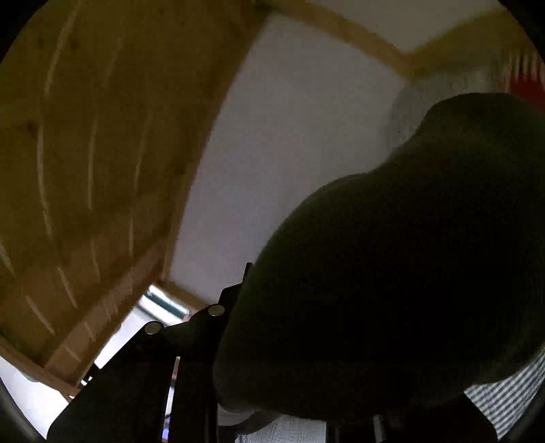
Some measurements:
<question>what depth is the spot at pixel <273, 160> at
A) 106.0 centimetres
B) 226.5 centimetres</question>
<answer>A</answer>
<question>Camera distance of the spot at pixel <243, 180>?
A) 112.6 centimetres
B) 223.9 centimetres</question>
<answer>A</answer>
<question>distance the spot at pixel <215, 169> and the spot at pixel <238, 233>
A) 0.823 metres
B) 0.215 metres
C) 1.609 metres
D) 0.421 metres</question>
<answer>D</answer>
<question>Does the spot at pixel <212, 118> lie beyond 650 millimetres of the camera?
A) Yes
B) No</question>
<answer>A</answer>
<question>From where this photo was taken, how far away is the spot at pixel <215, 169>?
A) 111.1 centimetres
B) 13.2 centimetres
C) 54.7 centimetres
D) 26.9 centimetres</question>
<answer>A</answer>
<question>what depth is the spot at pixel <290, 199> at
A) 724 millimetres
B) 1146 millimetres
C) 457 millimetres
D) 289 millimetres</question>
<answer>B</answer>
